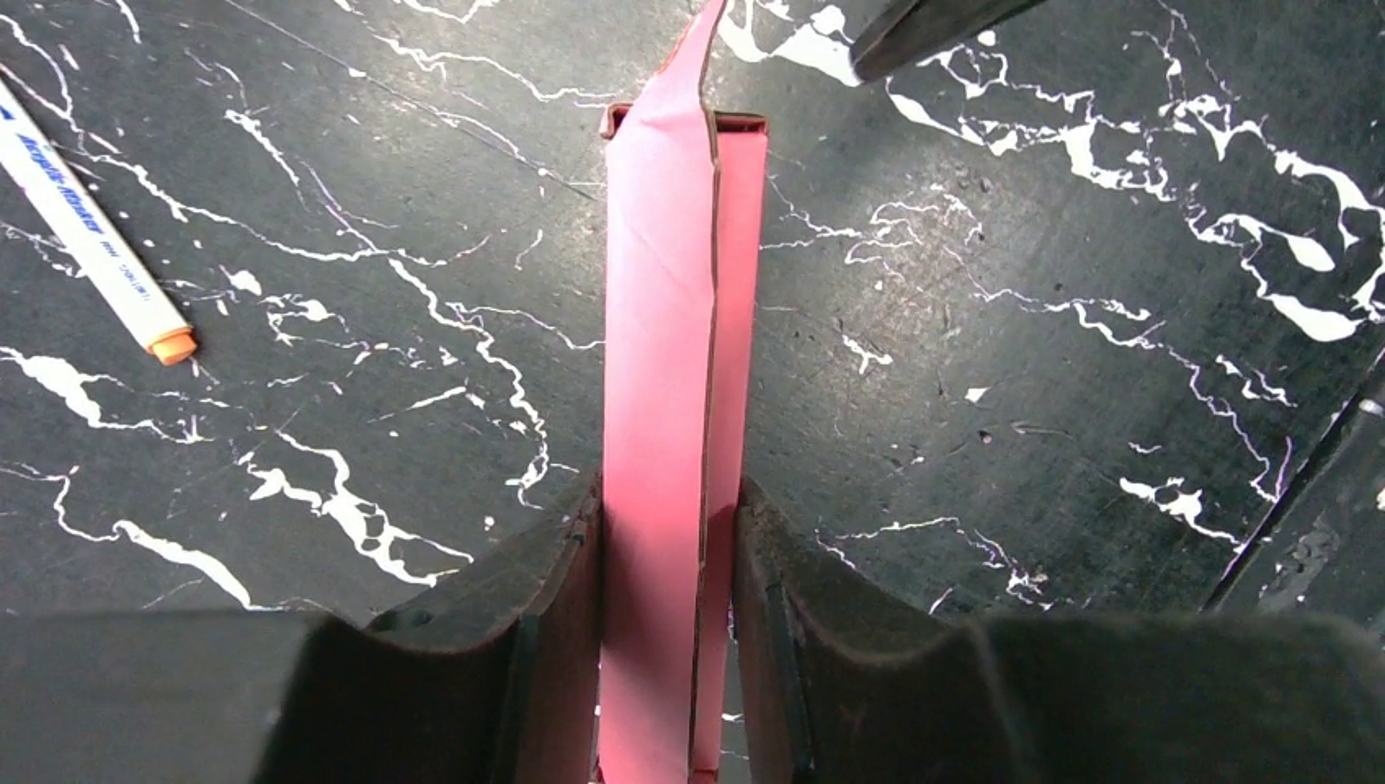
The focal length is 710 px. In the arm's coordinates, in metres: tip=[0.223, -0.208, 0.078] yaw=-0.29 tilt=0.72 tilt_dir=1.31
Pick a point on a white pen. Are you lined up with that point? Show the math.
White pen: at (54, 191)
Spot straight below the gripper: (668, 482)
Gap right in the image ~ -0.174 m
Gap up in the image ~ 0.067 m
Image right, in the arm's axes = (cos(yaw), sin(yaw)) = (cos(-0.29), sin(-0.29)) = (0.958, -0.286)
Image up, in the arm's axes = (-sin(yaw), cos(yaw)) = (0.286, 0.958)
Move = gap right * image right + gap up * image up = -0.174 * (0.958, -0.286) + 0.067 * (0.286, 0.958) = (-0.148, 0.114) m
Goal = tip + move = (0.223, -0.208) + (-0.148, 0.114) = (0.075, -0.094) m
Distance to move = sqrt((-0.148)**2 + 0.114**2) = 0.187 m
Lined up (within 0.02 m)? 0.187 >= 0.02, so no
